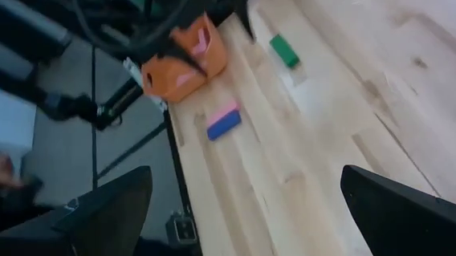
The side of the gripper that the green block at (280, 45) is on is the right.
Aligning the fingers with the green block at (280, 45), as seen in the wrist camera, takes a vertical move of 41 millimetres up.
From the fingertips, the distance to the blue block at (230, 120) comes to 403 millimetres.
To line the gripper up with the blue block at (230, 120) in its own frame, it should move 6 millimetres left and 98 millimetres down.
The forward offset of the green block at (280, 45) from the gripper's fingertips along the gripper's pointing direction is 420 millimetres.
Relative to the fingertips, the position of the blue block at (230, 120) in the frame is higher.
